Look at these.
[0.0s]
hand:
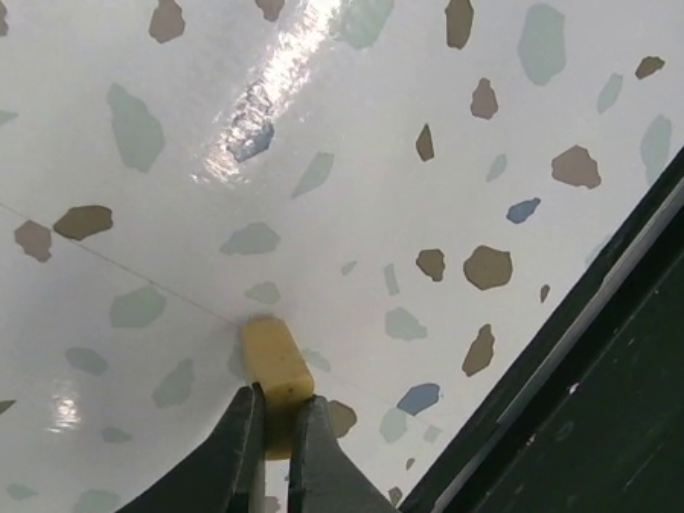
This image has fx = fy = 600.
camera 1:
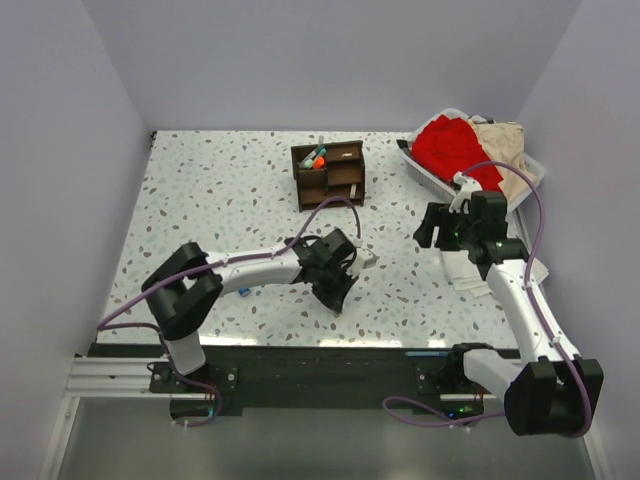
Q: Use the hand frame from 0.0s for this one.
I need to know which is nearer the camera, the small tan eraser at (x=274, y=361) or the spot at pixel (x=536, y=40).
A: The small tan eraser at (x=274, y=361).
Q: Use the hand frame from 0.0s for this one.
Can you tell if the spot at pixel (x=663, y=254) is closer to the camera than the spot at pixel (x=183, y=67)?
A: No.
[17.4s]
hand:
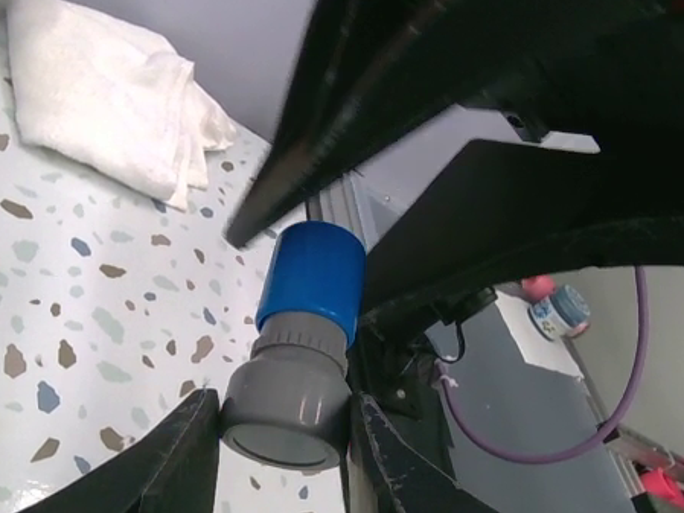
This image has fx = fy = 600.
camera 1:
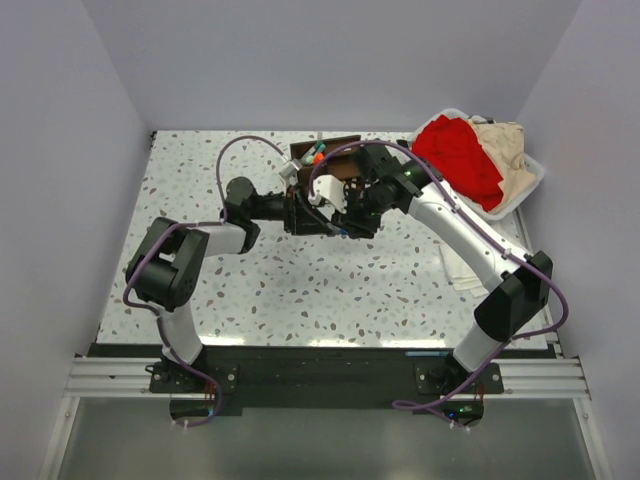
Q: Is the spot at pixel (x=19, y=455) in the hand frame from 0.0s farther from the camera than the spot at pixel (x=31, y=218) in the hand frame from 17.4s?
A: No.
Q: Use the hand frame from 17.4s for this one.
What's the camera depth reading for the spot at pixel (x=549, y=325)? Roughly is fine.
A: 933mm.
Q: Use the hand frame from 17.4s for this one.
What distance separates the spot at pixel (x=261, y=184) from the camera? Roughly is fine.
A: 170mm.
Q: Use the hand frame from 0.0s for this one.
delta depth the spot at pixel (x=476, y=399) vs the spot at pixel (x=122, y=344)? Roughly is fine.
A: 52mm.
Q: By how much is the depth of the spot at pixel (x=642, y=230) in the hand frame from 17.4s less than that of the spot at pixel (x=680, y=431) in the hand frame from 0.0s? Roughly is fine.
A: 111mm.
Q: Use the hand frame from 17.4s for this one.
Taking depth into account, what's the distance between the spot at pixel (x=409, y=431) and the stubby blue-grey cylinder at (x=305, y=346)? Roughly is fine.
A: 404mm.
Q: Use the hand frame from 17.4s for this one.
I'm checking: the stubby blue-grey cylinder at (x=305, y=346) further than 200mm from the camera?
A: No.
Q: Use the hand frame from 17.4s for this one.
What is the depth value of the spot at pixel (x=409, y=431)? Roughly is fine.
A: 520mm.
